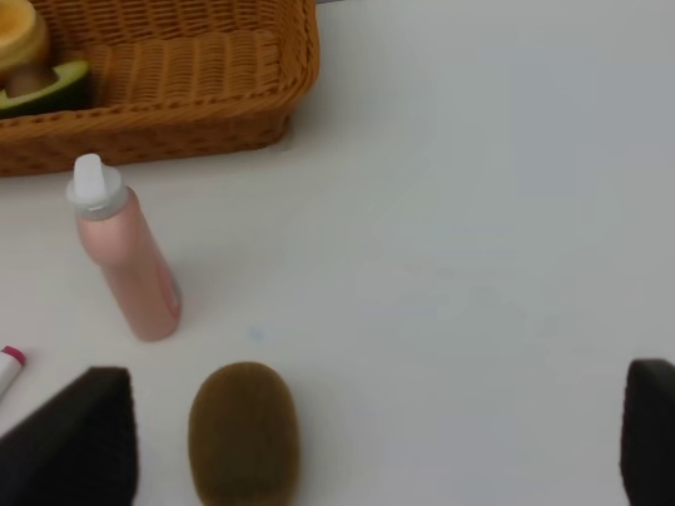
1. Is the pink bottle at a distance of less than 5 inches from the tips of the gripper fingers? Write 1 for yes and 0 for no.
0
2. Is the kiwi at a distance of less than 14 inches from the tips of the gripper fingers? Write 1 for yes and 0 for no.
1
